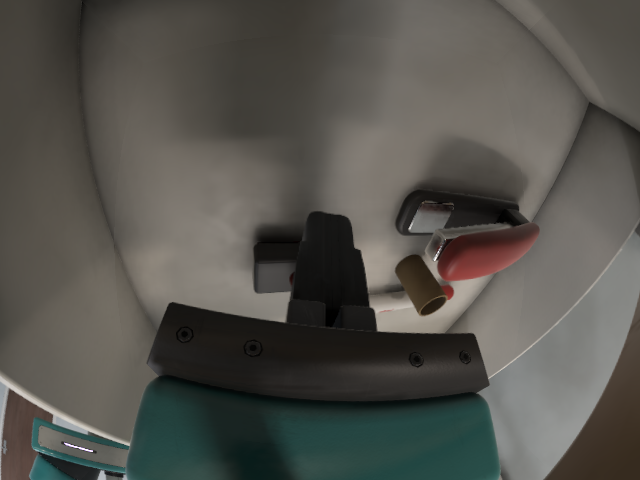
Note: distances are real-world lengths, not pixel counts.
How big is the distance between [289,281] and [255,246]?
0.031 metres

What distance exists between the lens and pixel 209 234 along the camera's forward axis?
0.149 m

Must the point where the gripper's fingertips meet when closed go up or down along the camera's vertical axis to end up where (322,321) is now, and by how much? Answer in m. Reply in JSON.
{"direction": "down", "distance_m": 0.022}

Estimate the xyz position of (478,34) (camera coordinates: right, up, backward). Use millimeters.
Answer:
(92, 119, -99)

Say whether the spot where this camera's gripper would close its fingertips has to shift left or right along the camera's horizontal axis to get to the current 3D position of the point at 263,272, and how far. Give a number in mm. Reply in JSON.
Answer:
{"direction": "left", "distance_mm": 35}

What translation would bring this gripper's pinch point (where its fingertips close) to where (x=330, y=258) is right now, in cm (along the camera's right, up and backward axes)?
(0.3, -0.6, 3.5)

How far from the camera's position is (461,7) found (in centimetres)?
8.7

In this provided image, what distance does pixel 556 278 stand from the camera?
20.7cm

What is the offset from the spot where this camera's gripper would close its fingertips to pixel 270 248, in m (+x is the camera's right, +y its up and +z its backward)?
(-0.031, -0.004, -0.025)

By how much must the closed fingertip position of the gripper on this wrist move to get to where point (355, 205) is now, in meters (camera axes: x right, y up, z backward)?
(0.021, 0.023, -0.032)

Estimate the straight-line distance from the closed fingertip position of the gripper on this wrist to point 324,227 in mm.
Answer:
23

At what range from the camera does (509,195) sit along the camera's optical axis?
0.650ft

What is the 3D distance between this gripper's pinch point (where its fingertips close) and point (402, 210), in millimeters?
69

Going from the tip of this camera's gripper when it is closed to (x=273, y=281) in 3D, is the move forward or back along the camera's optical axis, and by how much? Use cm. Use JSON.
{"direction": "forward", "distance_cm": 2.9}

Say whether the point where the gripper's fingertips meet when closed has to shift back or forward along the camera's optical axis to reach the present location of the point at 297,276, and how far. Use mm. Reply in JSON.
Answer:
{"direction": "back", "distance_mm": 44}

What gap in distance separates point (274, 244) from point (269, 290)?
31 millimetres

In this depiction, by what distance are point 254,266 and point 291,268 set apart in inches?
0.88

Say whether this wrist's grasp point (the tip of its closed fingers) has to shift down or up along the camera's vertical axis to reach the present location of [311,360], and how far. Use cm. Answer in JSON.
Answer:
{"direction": "down", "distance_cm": 2.8}

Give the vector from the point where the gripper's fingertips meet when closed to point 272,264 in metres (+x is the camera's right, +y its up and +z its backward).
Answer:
(-0.029, -0.013, -0.019)

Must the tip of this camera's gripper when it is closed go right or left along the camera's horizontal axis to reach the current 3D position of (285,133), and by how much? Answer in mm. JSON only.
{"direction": "left", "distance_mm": 18}
